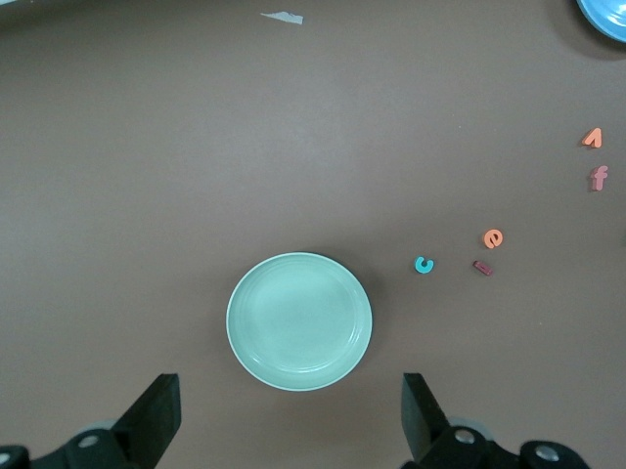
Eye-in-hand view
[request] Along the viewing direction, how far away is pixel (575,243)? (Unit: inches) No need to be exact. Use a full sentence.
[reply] The distance from the camera to pixel (575,243) is 21 inches.
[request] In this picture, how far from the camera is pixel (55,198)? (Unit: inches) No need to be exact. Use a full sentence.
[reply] From where the picture was taken, pixel (55,198) is about 20 inches away.
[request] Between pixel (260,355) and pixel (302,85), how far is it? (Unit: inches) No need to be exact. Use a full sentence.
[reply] The segment joining pixel (302,85) and pixel (260,355) has a length of 15 inches.
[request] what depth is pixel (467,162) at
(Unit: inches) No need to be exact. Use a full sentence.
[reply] The estimated depth of pixel (467,162) from the camera is 20 inches.
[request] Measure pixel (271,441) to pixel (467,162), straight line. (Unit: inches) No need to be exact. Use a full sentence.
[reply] The direct distance between pixel (271,441) and pixel (467,162) works out to 19 inches.
